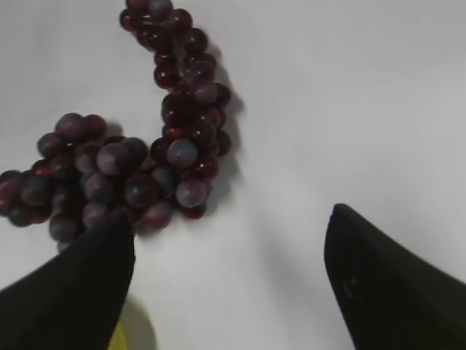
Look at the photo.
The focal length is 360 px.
Compared with the fingertips, the grape located at 138,157 sits off to the side by 2.1in left.
The estimated depth of the grape located at 138,157 from the camera is 8.4in.
